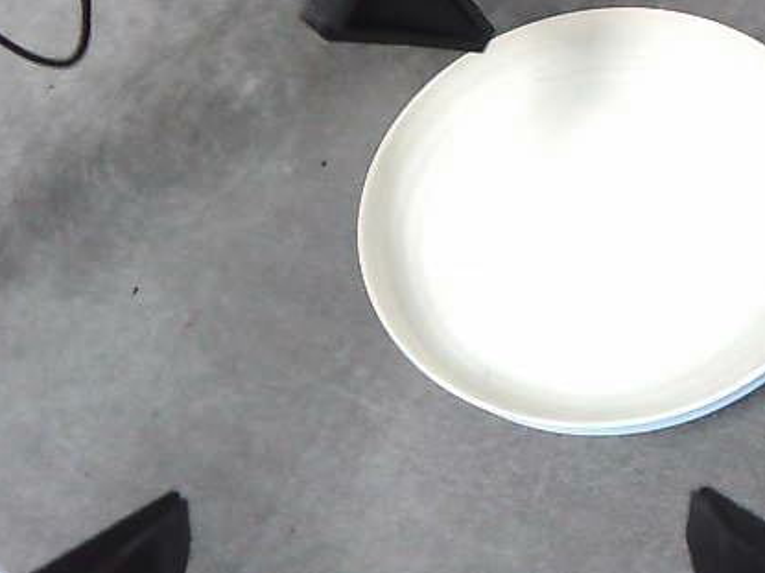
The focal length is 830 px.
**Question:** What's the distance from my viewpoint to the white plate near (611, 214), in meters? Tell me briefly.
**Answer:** The depth is 0.377 m.

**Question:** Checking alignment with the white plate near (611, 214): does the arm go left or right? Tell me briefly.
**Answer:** Right for the white plate near (611, 214).

